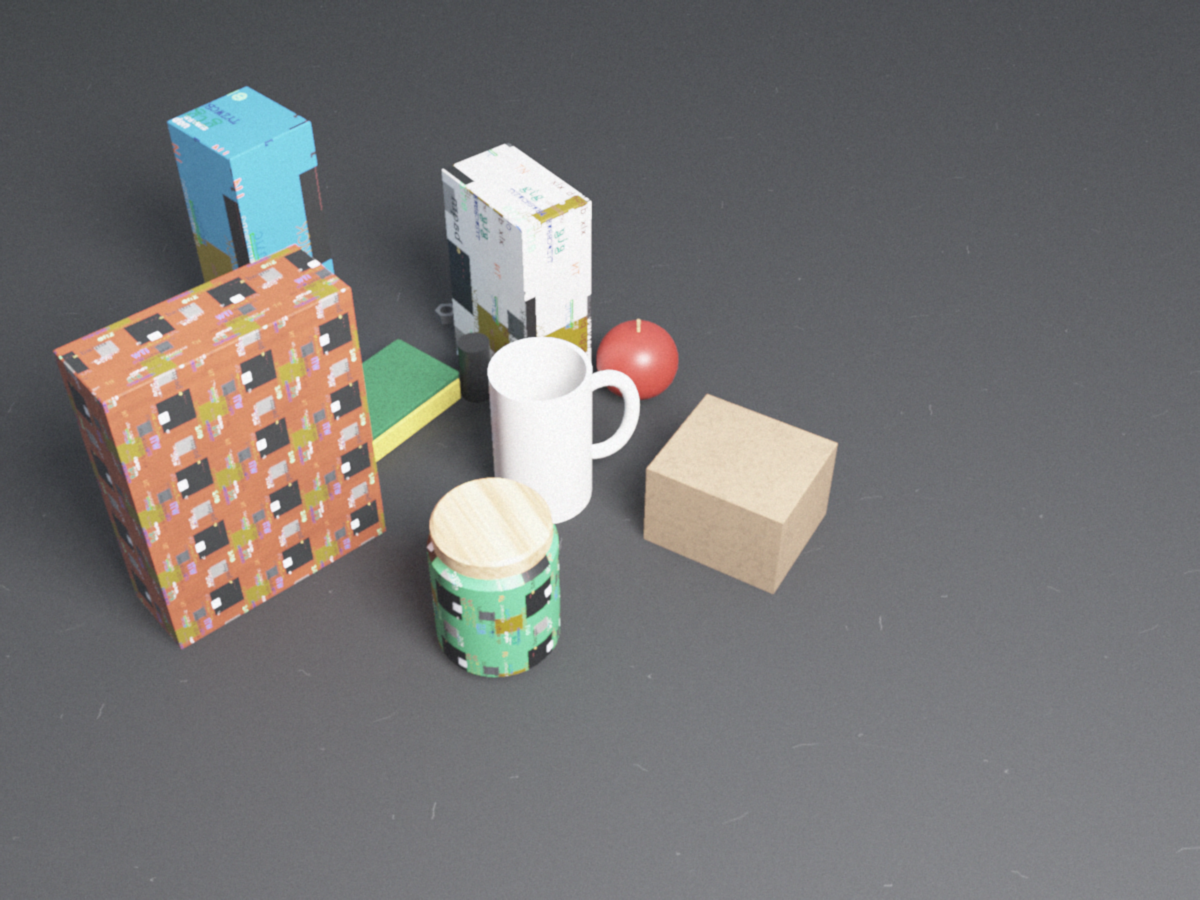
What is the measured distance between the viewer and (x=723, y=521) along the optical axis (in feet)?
2.974

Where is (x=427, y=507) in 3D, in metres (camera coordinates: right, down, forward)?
(-0.122, 0.041, 0.983)

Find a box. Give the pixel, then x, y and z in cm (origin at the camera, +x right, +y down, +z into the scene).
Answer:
[738, 492], at (9.0, 2.8, 89.7)

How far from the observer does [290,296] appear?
32.03 inches

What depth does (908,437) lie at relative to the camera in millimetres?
1039

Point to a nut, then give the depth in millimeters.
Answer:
(445, 314), 1130 millimeters

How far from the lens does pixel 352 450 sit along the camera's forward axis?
89.8 centimetres

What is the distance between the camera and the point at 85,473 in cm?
100.5

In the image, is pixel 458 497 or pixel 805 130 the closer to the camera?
pixel 458 497

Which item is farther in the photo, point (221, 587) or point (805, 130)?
point (805, 130)

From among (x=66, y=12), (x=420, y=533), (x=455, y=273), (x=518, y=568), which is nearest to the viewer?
(x=518, y=568)

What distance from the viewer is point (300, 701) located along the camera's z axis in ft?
2.821

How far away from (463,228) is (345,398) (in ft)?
0.639

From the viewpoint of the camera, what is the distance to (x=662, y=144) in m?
1.340

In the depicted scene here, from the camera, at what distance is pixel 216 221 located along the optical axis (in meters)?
1.009

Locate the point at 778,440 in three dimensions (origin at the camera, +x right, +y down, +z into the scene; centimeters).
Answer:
(12.0, -0.6, 93.3)

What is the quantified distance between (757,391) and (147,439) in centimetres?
48.2

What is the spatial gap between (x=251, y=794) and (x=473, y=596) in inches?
6.83

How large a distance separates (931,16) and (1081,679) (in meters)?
0.916
